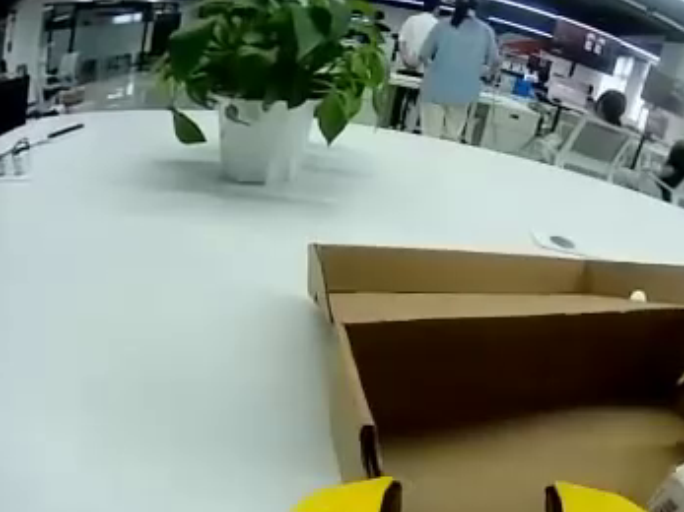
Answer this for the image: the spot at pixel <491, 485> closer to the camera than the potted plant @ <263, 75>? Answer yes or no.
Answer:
yes
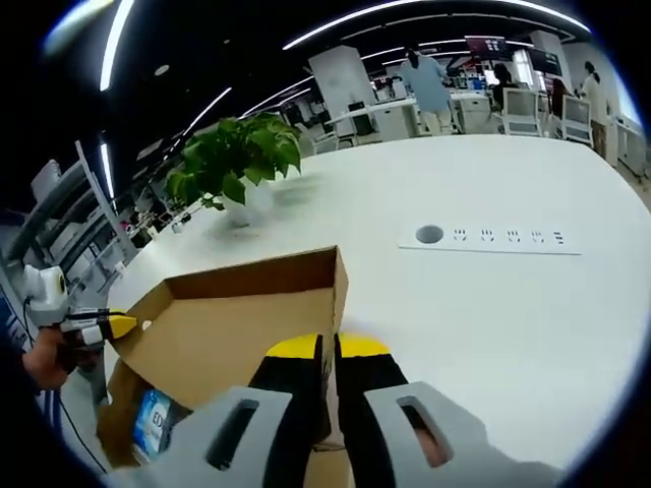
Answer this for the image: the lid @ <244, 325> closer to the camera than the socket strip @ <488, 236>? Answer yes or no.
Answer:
yes
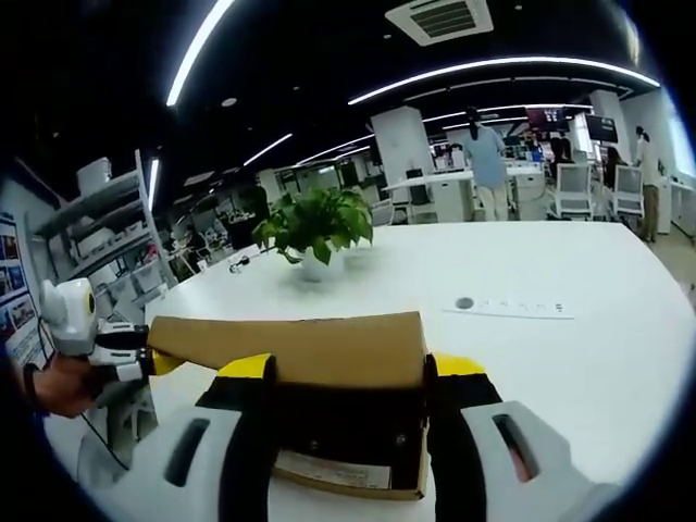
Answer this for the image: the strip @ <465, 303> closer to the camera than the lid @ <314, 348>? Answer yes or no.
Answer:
no
